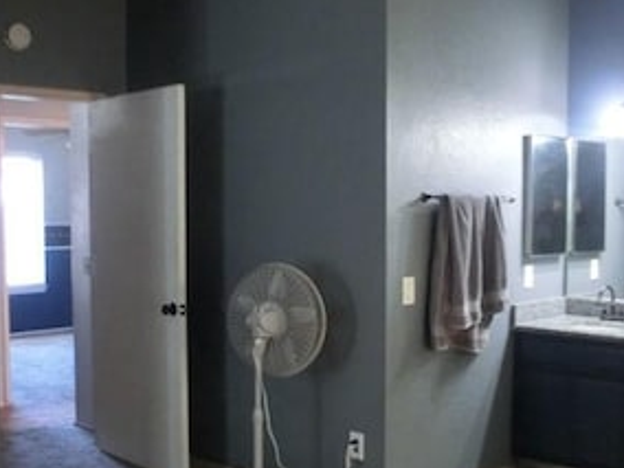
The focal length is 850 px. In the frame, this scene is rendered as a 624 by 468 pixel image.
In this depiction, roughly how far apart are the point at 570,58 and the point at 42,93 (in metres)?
2.80

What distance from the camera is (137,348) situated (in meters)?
4.23

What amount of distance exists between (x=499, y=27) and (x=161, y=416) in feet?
8.16

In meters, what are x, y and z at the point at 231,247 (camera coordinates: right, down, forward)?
(-0.39, 0.07, 4.20)

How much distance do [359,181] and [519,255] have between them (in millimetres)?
1192

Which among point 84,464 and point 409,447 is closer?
point 409,447

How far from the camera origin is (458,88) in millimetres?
3933

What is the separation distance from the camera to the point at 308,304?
351 centimetres

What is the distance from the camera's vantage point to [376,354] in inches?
142

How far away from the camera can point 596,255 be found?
4.74 m

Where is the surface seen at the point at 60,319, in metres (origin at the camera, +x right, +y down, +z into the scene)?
(-2.62, 0.90, 8.97)

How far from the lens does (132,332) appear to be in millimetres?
4266

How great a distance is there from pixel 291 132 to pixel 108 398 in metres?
1.77

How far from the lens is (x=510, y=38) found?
166 inches

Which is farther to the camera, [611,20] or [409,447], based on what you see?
[611,20]

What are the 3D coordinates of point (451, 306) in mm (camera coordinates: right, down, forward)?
(617, 322, 3722)

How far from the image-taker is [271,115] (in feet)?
13.1

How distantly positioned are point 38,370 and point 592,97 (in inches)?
187

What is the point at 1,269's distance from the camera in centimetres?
553

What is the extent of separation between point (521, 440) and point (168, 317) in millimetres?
1919

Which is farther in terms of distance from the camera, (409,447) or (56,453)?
(56,453)
